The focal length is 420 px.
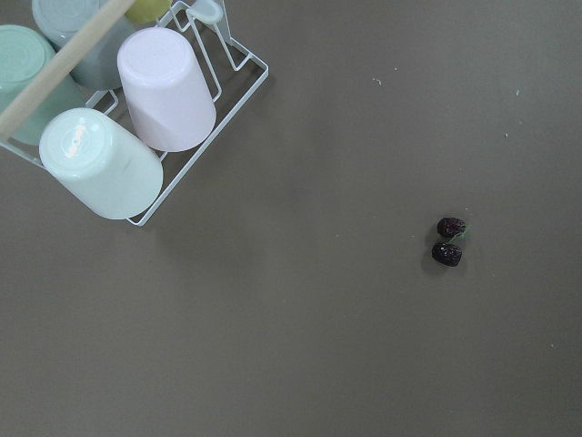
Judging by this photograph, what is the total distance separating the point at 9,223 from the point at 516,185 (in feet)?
1.829

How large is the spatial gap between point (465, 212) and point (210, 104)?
29.8 centimetres

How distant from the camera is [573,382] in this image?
0.451m

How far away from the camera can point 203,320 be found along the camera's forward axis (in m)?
0.444

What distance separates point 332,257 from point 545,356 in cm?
25.2

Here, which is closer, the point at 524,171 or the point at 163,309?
the point at 163,309

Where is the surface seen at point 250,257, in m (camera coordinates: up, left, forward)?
(-0.039, 0.044, 0.456)

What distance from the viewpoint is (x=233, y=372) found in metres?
0.438

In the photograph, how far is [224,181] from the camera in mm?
466

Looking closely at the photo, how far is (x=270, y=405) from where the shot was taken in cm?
43.5

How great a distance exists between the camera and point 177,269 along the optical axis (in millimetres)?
451

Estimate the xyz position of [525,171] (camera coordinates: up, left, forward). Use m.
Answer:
(0.056, -0.266, 0.481)

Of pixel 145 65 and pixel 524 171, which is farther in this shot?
pixel 524 171

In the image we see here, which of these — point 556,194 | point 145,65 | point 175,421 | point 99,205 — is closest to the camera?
point 145,65

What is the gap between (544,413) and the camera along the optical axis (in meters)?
0.445

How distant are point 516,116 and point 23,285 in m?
0.576

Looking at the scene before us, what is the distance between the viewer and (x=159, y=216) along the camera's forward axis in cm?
45.8

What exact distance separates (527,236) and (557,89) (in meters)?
0.181

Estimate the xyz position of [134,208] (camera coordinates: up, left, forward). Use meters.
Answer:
(0.010, 0.136, 0.365)

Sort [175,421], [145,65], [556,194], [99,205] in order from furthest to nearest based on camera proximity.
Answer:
[556,194] > [175,421] > [99,205] > [145,65]

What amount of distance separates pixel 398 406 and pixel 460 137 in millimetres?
304

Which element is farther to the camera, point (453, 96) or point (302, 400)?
point (453, 96)

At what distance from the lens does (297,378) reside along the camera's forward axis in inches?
17.33
